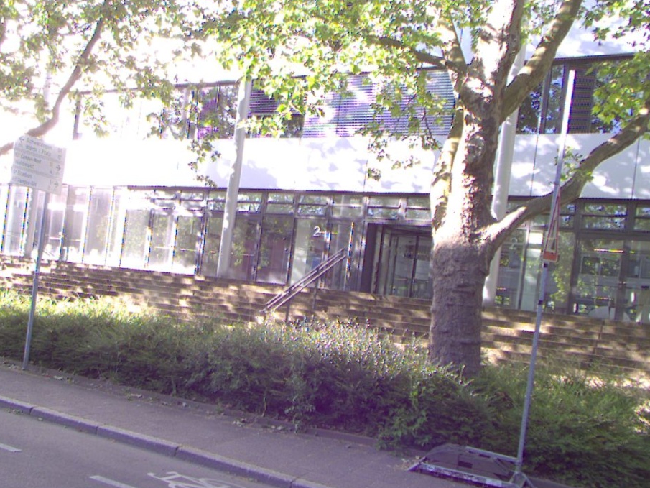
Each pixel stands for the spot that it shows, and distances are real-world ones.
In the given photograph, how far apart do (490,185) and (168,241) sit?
22.0 meters

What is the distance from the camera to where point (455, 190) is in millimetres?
9056

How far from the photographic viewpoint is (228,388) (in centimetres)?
926

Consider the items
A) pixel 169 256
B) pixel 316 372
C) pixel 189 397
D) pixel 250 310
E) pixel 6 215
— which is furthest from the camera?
pixel 6 215

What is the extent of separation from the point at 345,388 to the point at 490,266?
2279 mm

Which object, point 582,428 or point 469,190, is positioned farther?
point 469,190

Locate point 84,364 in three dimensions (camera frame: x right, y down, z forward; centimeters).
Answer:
(-368, 175, 1040)

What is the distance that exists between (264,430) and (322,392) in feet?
2.85

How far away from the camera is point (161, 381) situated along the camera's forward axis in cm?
998

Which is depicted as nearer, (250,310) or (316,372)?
(316,372)

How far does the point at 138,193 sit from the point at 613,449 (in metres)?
23.3

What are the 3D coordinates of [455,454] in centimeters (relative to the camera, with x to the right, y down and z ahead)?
(134, 211, 741)

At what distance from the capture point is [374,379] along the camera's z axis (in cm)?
853

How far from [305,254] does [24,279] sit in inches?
369

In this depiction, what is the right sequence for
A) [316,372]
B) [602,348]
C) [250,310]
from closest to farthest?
1. [316,372]
2. [602,348]
3. [250,310]

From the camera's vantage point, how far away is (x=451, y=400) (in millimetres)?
8272

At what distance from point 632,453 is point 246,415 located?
444 cm

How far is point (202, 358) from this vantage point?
31.6 ft

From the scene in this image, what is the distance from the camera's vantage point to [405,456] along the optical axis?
26.6ft

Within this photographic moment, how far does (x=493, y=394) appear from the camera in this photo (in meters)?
8.61

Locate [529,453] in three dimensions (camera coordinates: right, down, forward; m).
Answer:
(2.16, 2.16, 7.73)

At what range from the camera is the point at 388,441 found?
8.30 m

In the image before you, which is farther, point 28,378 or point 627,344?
point 627,344
